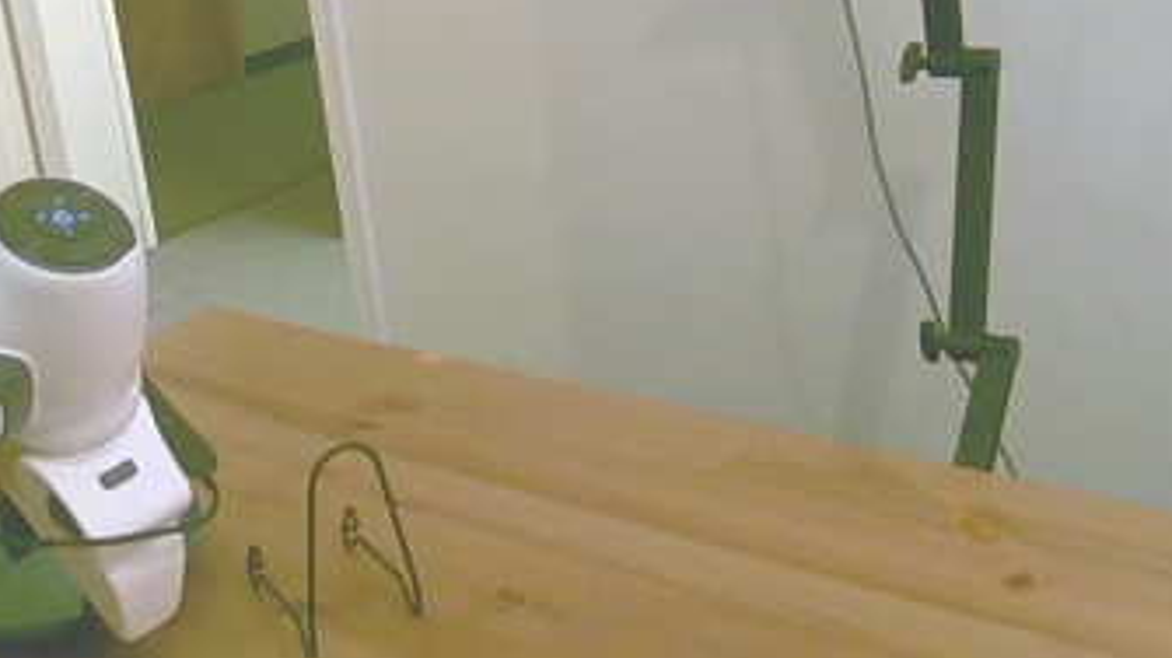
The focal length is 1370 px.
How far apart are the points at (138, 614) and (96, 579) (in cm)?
3.4
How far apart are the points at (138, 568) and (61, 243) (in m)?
0.201
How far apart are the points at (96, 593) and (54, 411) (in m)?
0.138
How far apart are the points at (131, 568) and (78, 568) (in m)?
0.063
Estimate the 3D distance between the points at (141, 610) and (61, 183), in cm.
24.6
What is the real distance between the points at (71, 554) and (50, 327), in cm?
19.3
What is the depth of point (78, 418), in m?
0.709
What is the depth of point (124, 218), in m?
0.686
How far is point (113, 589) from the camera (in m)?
0.731
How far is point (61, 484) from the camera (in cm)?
72.0
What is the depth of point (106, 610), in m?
0.769
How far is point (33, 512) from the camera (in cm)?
80.4
